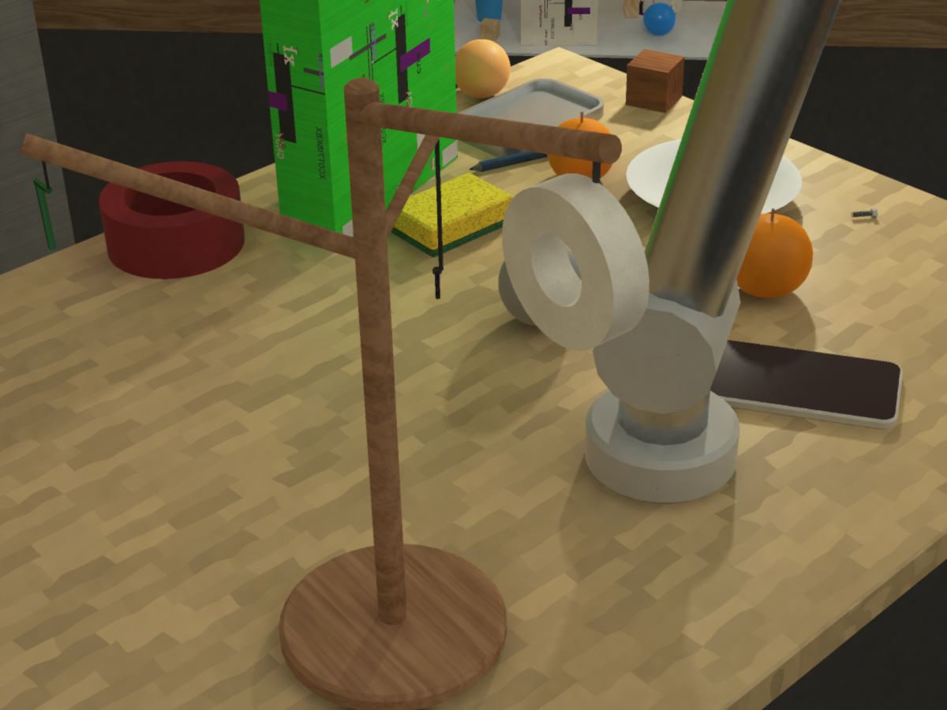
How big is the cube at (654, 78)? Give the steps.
Real size: about 5.6 cm
Edges: (649, 109), (659, 52)
Size in pixels = sqrt((659 - 649)^2 + (109 - 52)^2) = 58 px
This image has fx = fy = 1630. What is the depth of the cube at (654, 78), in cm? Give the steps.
Distance = focal length * real size / size in pixels = 1630 * 5.6 / 58 = 157.4 cm
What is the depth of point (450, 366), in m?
1.21
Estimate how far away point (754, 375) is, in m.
1.18
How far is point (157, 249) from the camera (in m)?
1.31
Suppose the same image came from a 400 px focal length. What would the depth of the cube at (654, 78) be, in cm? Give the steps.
Distance = focal length * real size / size in pixels = 400 * 5.6 / 58 = 38.6 cm
